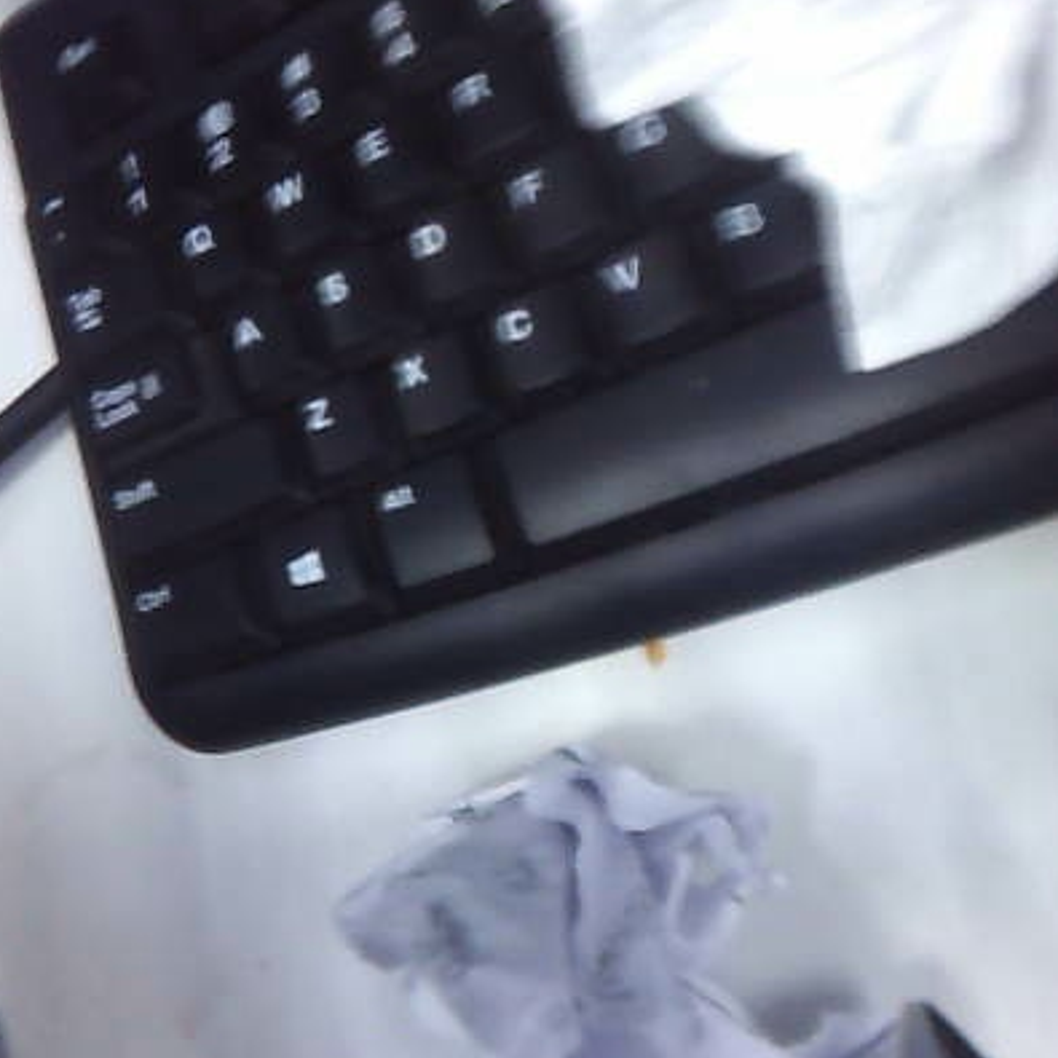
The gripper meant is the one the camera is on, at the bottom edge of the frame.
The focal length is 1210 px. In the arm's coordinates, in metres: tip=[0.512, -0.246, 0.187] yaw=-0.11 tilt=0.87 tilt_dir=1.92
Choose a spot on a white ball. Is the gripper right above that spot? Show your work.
White ball: at (582, 954)
Where the gripper would land: (782, 945)
Error right in the picture ≈ -0.027 m
Error up in the picture ≈ -0.003 m
Picture right, in the arm's axes = (cos(yaw), sin(yaw)) = (cos(-0.11), sin(-0.11)) = (0.994, -0.110)
Picture up, in the arm's axes = (-sin(yaw), cos(yaw)) = (0.110, 0.994)
Move = error right × picture right + error up × picture up = -0.027 × (0.994, -0.110) + (-0.003) × (0.110, 0.994) = (-0.027, 0.000) m
Goal = tip + move = (0.512, -0.246) + (-0.027, 0.000) = (0.485, -0.246) m
Length of the move = √((-0.027)² + 0.000²) = 0.027 m
Lined up (within 0.02 m)? 0.027 ≥ 0.02, so no
